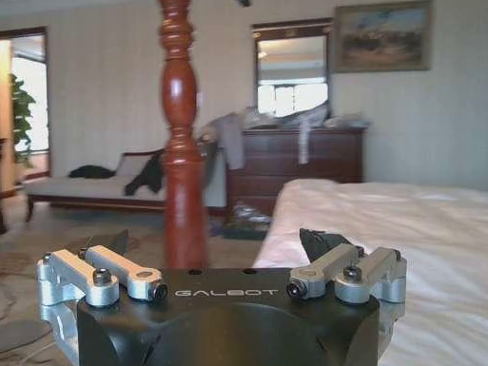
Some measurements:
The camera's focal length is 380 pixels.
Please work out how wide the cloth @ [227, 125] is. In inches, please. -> 8.1 in
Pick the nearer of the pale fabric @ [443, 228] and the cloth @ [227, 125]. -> The pale fabric
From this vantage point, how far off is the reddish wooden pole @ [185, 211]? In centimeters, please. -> 76.0 cm
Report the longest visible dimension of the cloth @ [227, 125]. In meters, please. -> 0.469 m
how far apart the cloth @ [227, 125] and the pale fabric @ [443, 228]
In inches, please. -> 95.5 in
